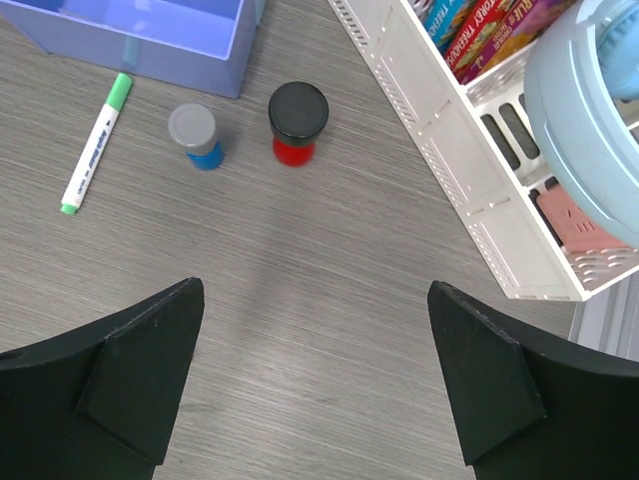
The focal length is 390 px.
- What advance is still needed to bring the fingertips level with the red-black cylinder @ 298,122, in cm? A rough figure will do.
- 15 centimetres.
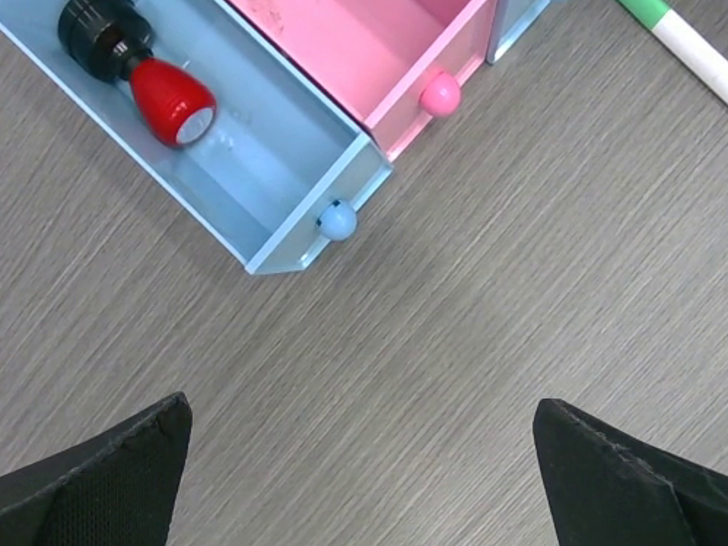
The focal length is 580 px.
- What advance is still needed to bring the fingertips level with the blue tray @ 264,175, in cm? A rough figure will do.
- 18 centimetres.
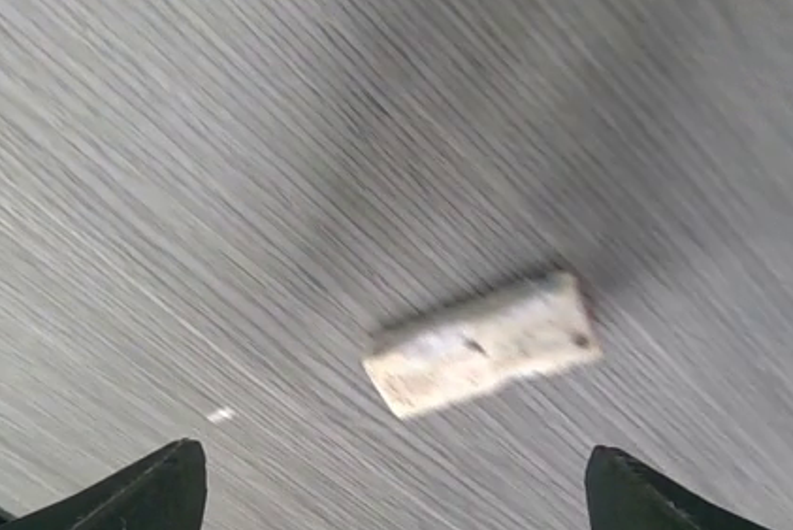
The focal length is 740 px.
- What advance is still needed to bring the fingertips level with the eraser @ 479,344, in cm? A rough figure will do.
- 3 centimetres.
